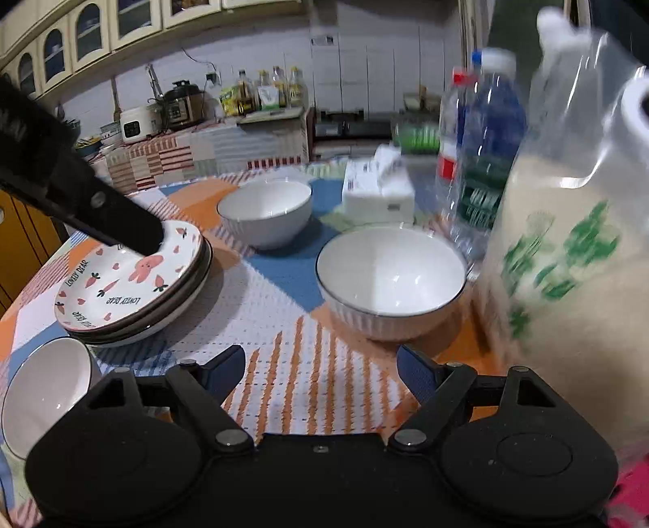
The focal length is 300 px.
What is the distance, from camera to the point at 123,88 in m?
1.332

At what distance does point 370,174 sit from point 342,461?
15.36 inches

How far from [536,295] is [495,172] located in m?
0.147

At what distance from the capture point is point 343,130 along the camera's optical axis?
126.1 centimetres

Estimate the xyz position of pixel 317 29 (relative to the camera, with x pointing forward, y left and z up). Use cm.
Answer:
(121.4, 1.3, 136.7)

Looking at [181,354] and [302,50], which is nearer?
[181,354]

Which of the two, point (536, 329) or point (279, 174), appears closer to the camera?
point (536, 329)

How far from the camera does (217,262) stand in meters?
0.363

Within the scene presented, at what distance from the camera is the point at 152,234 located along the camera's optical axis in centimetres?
10.7

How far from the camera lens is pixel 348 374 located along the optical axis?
0.223 metres

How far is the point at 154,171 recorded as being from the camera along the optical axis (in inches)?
51.45

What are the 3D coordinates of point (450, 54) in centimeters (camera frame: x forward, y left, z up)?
(123.5, -74.3, 129.4)

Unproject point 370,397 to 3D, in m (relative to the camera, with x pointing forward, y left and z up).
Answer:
(0.206, -0.036, -0.083)

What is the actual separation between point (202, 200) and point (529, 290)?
54.5 cm

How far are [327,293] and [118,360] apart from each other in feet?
0.726

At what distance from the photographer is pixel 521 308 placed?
0.130 m

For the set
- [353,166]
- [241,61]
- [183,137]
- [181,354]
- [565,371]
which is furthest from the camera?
[241,61]

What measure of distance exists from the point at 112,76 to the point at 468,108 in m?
2.147

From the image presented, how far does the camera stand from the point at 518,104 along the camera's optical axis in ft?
0.603

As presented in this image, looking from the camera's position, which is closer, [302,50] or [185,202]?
[185,202]

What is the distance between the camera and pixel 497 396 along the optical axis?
3.11 inches

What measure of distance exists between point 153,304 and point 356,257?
0.186m

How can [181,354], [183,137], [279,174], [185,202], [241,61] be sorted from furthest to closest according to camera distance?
[241,61], [183,137], [279,174], [185,202], [181,354]
